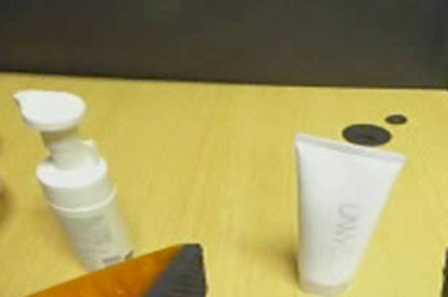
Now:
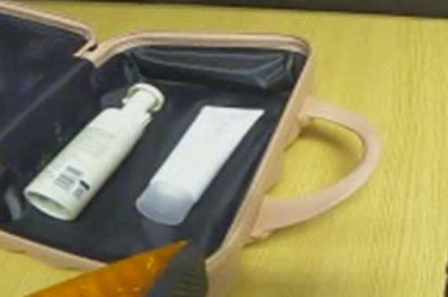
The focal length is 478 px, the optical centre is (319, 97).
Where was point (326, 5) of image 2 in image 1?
[58, 68]
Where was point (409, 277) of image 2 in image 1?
out of view
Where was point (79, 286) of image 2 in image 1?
on the gripper
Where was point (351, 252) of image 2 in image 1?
out of view
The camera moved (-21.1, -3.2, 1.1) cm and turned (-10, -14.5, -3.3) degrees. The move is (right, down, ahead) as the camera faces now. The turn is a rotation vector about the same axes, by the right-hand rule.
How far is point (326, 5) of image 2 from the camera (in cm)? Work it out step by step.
Match in image 1: (58, 68)
Lens distortion: too large to triangulate
Depth by eye ~ 59.9 cm
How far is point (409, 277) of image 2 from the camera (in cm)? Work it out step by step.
Match in image 1: out of view, so can't triangulate
Depth by eye ~ 29.9 cm
